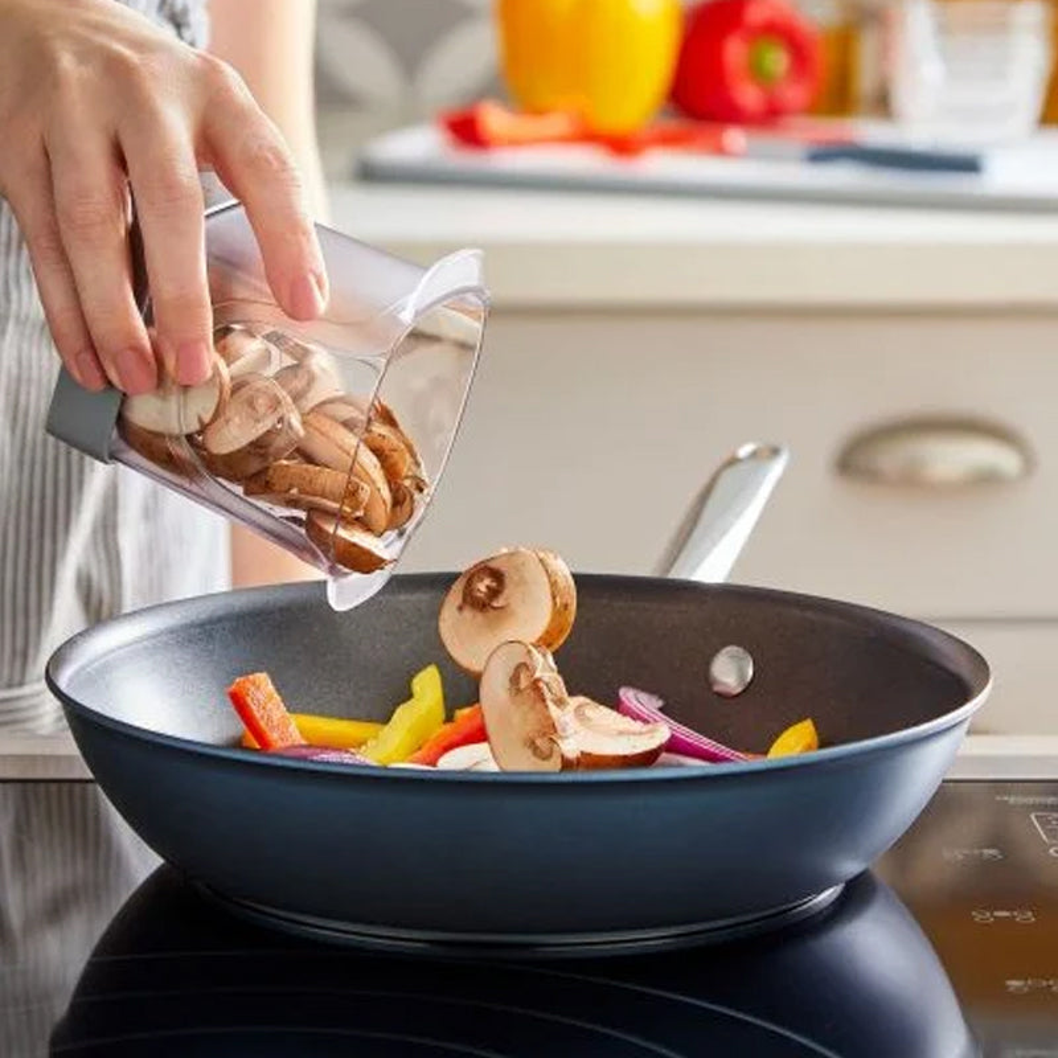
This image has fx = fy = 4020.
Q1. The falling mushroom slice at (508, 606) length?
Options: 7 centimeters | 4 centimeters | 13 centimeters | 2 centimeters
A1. 4 centimeters

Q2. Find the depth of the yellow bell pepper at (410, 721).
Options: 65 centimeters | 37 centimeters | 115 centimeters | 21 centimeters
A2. 115 centimeters

